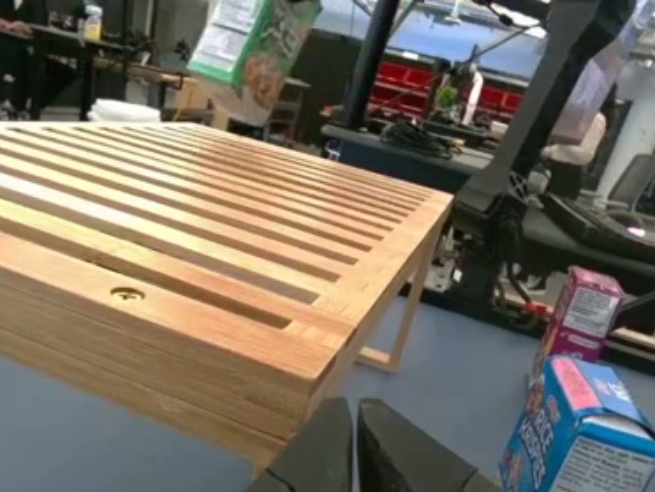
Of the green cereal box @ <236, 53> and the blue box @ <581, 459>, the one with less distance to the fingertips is the blue box.
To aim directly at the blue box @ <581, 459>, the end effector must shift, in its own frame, down.
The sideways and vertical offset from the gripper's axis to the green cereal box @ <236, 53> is 5.8 cm left and 9.7 cm up.
